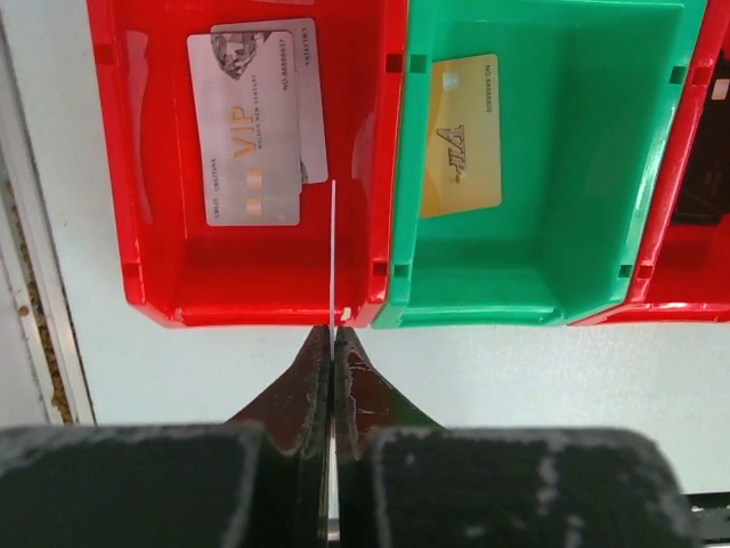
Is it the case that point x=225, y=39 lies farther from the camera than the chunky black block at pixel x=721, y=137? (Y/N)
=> N
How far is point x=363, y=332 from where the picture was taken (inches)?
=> 13.1 inches
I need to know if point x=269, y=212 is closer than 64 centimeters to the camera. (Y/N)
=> Y
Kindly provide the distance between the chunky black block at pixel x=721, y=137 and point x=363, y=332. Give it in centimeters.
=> 24.8 centimeters
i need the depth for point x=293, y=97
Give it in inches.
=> 10.4 inches
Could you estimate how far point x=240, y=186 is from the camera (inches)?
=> 11.0 inches
